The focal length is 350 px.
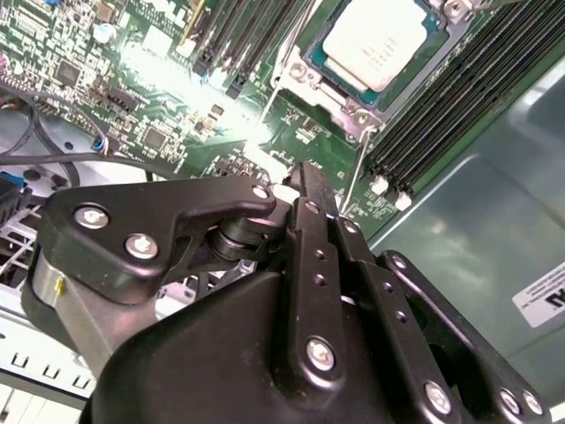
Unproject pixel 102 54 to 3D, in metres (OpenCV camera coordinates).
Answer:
(-0.101, -0.088, 0.196)

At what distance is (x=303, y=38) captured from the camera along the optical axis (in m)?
0.187

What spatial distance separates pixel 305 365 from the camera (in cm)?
6.0

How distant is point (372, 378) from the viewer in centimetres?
7.3

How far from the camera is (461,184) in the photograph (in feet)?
0.695

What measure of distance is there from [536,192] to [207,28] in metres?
0.184

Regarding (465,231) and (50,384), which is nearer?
(465,231)

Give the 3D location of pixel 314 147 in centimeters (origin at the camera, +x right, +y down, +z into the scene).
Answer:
(2.1, -3.9, 22.4)

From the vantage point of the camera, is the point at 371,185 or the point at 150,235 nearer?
the point at 150,235

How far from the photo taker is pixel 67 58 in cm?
19.7

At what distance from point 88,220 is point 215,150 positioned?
161mm

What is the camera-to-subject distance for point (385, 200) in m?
0.243

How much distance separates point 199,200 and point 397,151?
15.9 centimetres

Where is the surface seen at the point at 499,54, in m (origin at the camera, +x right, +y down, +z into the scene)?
(0.120, -0.085, 0.190)

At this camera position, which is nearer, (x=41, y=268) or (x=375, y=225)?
(x=41, y=268)

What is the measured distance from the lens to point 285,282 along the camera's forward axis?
0.278 ft

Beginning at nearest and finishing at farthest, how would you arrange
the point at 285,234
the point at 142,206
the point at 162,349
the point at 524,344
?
the point at 162,349 < the point at 142,206 < the point at 285,234 < the point at 524,344

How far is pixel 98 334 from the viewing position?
6.3 cm

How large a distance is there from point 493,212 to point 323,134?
104 mm

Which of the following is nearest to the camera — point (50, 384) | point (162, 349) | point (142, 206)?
point (162, 349)

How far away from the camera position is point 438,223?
211 mm

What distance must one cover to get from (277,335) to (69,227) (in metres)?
0.045

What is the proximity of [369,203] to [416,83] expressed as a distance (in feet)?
0.274
